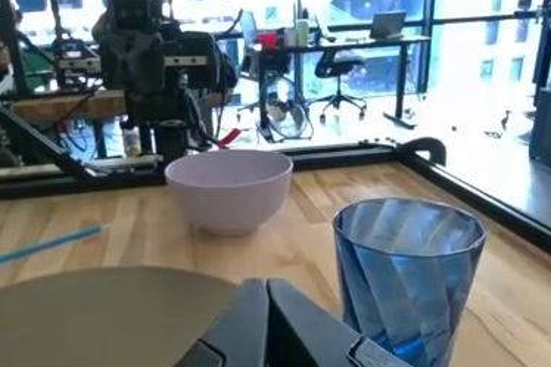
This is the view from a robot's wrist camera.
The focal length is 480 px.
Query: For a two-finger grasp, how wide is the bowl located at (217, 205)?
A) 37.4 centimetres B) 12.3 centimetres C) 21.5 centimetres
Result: B)
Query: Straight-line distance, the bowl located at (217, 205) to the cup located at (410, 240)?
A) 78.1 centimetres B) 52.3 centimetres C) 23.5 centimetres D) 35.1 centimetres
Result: C)
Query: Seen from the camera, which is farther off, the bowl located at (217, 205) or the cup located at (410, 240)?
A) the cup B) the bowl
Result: B)
